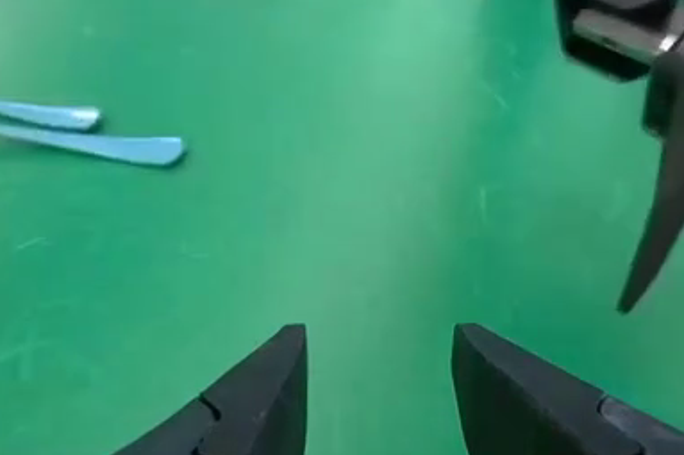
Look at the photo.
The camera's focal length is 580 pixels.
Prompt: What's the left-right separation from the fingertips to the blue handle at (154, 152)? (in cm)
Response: It's 9.7cm left.

